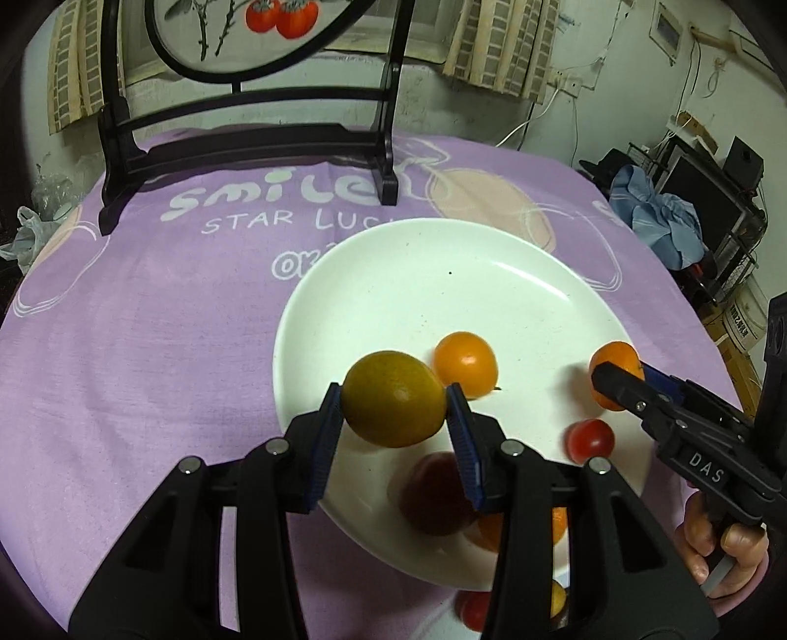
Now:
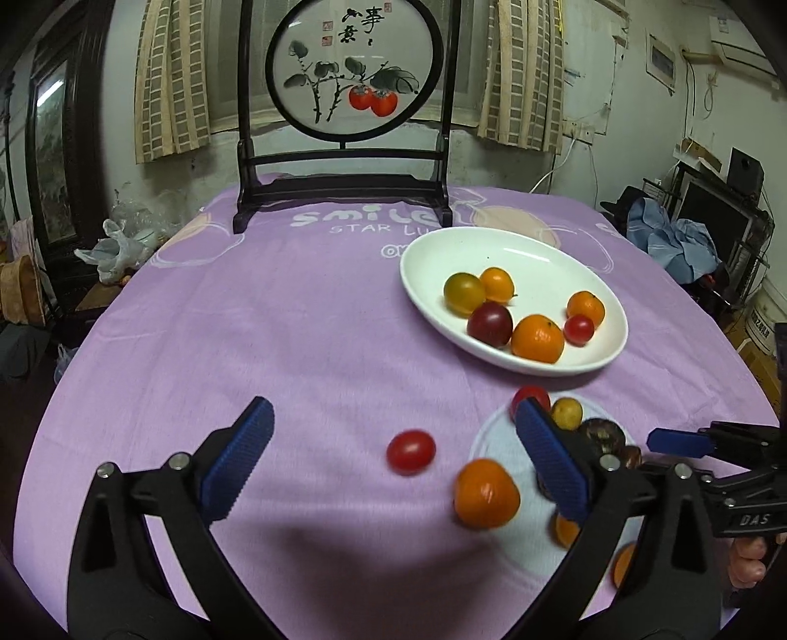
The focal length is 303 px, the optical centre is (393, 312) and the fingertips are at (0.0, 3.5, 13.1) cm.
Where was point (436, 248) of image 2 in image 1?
[363, 261]
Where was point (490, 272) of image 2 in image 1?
[455, 349]
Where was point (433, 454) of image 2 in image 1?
out of view
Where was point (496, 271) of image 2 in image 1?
[467, 347]
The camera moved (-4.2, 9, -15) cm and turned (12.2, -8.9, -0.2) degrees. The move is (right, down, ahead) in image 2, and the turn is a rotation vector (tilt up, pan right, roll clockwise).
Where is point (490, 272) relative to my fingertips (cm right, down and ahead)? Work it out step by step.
In image 1: (455, 349)
Lens distortion: small
Corrected for the turn = (455, 349) rotated by (-12.2, 8.9, 0.2) degrees = (511, 421)
Shift in y = 421 - 272 = 149 px
Pixels from centre = 421 - 312 = 109 px
Depth = (focal length * move down - pixels from centre * move ahead) / shift = (303 * 9 - 109 * (-15)) / 149 = (2727 - (-1635)) / 149 = 4362 / 149 = 29.3 cm
Right of the camera ≈ 9.8 cm
Down from the camera ≈ -4.1 cm
From the fingertips = (right, down, depth) - fingertips = (9.8, -4.1, 29.3) - (0.0, 3.5, 13.1) = (9.8, -7.6, 16.2) cm
If I closed now, would that point be between the fingertips? no
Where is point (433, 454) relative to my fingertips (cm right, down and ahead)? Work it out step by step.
In image 1: out of view, so can't triangulate
Estimated depth ≈ 16.3 cm
Right of the camera ≈ 2.3 cm
Down from the camera ≈ 8.3 cm
From the fingertips = (right, down, depth) - fingertips = (2.3, 8.3, 16.3) - (0.0, 3.5, 13.1) = (2.3, 4.8, 3.2) cm
If I closed now, would that point be between the fingertips? no
